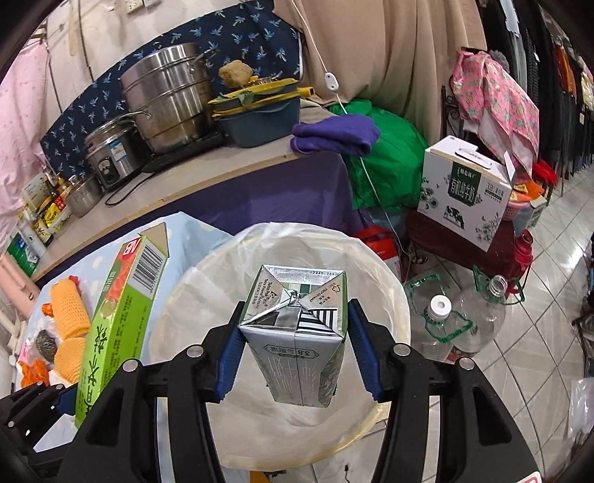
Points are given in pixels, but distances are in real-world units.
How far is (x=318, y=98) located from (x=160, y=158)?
0.62 meters

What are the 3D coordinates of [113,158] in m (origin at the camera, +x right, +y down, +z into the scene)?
(-0.659, -0.324, 0.574)

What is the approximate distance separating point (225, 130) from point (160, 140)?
228 mm

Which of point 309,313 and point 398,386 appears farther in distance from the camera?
point 309,313

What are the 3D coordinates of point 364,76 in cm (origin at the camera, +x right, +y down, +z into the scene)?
(24.6, -64.5, 65.2)

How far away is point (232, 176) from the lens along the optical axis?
1.459ft

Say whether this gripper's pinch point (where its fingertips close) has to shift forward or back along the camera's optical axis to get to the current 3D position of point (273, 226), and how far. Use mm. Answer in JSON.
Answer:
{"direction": "forward", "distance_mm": 141}

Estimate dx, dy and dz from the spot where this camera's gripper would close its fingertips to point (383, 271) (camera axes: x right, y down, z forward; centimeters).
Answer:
(7.7, -1.7, 7.3)

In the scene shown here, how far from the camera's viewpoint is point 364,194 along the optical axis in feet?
2.13

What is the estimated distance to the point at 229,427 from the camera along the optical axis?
0.18 meters

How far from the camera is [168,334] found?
0.21 m

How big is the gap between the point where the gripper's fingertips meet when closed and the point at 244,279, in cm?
17.6

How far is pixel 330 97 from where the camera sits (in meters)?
0.75

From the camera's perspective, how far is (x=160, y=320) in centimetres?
21.6

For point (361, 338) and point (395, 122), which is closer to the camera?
point (361, 338)

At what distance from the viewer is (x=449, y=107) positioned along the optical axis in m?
0.67

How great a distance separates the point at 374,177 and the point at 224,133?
1.458 feet

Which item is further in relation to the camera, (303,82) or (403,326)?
(303,82)

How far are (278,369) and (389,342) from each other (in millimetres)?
63

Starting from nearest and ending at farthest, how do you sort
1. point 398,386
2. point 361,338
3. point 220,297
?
point 398,386 → point 361,338 → point 220,297

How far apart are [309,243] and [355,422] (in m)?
0.19

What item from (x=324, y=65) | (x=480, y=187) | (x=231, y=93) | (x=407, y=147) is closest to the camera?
(x=480, y=187)

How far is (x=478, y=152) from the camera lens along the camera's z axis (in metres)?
0.47

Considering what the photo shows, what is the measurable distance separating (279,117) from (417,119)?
0.70 metres

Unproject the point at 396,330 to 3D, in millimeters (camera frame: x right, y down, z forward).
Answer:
(78, 65, 165)

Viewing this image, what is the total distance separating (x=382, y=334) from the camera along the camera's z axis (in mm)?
88

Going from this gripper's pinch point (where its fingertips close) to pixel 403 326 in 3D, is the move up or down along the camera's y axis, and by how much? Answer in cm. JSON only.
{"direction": "down", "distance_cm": 2.4}
